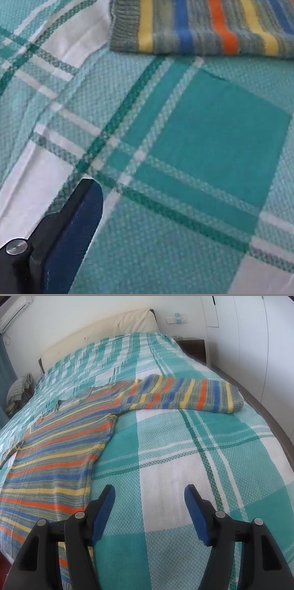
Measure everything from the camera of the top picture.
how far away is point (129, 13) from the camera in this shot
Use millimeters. around 199 millimeters
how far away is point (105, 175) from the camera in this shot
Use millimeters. around 164 millimeters
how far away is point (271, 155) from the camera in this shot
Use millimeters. around 172 millimeters
